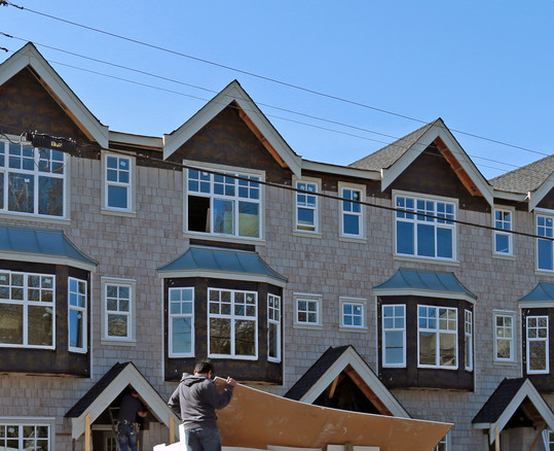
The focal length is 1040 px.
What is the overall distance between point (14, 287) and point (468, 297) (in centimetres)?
1282

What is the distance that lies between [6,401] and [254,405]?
1316 cm

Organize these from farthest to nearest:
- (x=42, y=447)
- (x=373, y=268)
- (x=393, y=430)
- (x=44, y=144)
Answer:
(x=373, y=268) > (x=42, y=447) > (x=44, y=144) > (x=393, y=430)

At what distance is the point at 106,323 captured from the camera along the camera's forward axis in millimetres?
24534

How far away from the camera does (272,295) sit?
2651 cm

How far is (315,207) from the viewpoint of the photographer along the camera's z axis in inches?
1106

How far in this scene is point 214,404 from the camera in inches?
429

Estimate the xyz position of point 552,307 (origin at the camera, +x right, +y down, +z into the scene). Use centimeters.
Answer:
(810, 241, 3079)

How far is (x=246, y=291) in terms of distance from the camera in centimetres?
2588

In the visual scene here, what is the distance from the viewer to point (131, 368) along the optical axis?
23952 mm

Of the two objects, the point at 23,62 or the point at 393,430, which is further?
the point at 23,62

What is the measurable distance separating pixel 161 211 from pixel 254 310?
3362mm

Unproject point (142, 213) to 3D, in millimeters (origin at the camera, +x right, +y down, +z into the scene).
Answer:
(-3293, -289, 25457)

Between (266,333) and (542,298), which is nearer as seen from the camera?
(266,333)

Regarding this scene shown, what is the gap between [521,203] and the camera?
31608 mm

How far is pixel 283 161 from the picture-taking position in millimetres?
27404

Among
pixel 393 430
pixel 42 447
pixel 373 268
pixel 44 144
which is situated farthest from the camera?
pixel 373 268

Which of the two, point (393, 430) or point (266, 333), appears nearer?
point (393, 430)

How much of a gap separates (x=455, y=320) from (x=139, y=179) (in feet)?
32.2

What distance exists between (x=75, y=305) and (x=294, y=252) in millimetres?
6309

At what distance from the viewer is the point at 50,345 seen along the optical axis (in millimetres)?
23235

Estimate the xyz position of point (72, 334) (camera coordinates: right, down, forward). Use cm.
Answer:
(-473, 250, 2388)

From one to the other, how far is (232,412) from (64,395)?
523 inches
